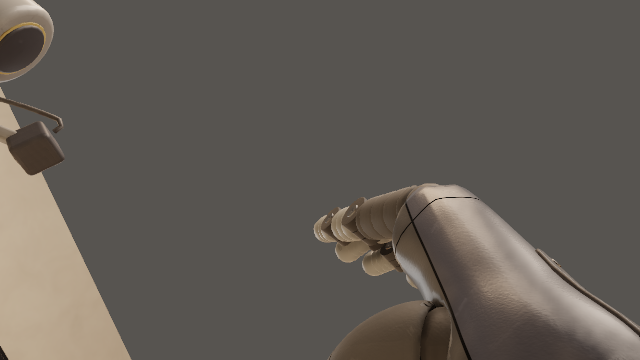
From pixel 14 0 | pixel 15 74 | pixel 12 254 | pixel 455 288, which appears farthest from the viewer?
pixel 12 254

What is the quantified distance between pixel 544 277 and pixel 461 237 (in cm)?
2.1

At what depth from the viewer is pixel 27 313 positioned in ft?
9.93

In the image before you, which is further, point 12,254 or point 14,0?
point 12,254

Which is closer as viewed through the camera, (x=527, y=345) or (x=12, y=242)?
(x=527, y=345)

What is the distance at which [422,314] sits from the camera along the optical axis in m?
0.10

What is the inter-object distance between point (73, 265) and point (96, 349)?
2.457 ft

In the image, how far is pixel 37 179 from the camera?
3210mm

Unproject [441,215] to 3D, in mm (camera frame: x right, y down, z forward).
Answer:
(34, 10, 117)

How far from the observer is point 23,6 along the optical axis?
27.1 cm

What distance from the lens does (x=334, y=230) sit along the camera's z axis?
0.20 metres

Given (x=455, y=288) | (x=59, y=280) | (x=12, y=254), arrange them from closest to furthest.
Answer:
1. (x=455, y=288)
2. (x=12, y=254)
3. (x=59, y=280)

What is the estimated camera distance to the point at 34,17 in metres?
0.28

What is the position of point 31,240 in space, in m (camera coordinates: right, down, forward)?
(-2.164, 0.454, 3.115)

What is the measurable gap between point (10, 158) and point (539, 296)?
3763mm

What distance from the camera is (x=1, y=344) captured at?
9.344ft

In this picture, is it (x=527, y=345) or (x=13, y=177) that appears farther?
(x=13, y=177)

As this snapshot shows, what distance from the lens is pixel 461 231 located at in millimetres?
108

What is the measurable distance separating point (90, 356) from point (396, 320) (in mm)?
4118

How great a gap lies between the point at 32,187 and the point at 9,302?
2.760 feet

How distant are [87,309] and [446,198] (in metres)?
4.03

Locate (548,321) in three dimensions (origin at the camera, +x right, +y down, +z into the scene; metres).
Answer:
(0.041, 0.025, 0.074)

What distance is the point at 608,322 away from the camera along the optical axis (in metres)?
0.07
